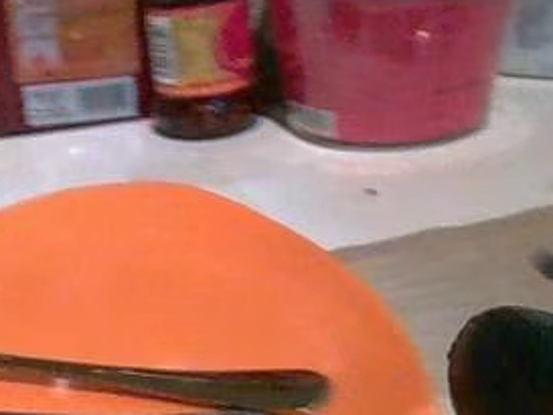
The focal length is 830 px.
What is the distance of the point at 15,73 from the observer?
45.8 cm

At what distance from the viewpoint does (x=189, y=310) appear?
266mm

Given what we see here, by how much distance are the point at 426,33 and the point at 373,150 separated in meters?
0.063

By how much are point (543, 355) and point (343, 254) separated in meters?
0.226

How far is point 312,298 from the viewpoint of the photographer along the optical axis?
0.864 feet

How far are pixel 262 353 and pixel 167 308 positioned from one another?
4.1cm

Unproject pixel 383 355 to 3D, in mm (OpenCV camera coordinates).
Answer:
(29, 41, 229)

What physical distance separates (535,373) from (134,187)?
0.869ft

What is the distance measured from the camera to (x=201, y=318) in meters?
0.262

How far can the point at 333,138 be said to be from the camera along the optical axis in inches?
16.87

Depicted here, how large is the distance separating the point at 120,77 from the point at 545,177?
235 millimetres

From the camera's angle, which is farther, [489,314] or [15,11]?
[15,11]

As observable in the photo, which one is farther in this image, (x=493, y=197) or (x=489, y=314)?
(x=493, y=197)

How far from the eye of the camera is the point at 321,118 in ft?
1.403

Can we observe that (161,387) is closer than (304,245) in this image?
Yes

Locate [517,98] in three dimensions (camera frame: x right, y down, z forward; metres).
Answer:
(0.131, -0.059, 0.488)

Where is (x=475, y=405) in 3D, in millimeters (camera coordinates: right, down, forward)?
(23, 24, 101)

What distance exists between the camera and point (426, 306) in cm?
28.0

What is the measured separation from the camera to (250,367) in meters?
0.237

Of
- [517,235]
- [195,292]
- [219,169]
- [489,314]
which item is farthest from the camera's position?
[219,169]

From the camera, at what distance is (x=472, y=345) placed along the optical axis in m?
0.102

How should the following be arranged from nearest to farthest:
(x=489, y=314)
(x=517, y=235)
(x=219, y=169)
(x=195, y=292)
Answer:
(x=489, y=314) < (x=195, y=292) < (x=517, y=235) < (x=219, y=169)

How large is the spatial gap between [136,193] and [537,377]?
0.858 feet
